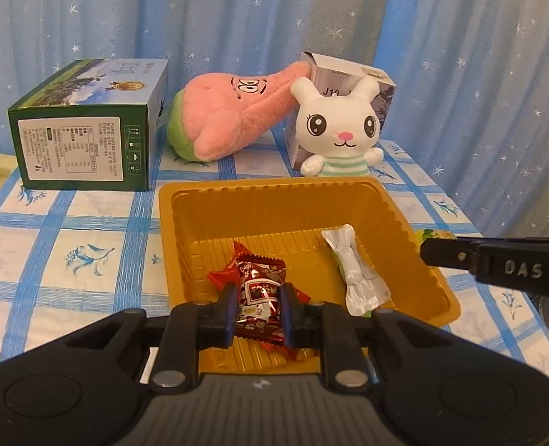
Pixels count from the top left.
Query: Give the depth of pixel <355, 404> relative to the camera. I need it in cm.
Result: Close to 5.3 centimeters.
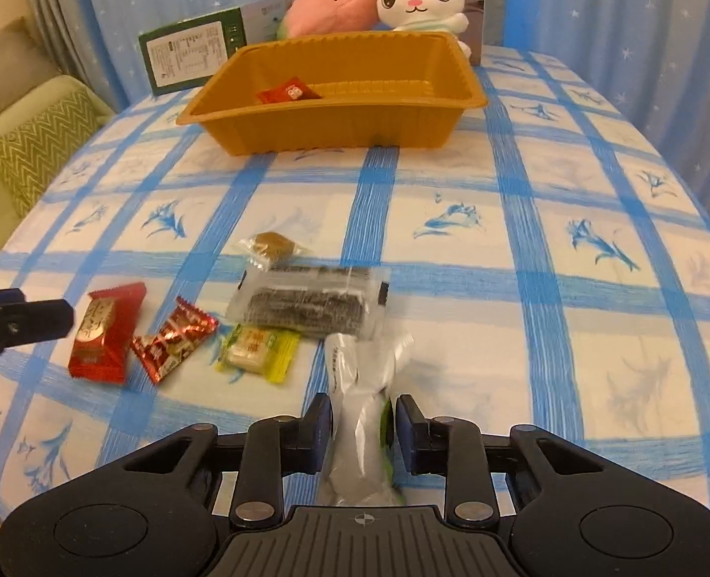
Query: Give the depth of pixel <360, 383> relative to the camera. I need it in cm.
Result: Close to 13.4 centimeters.
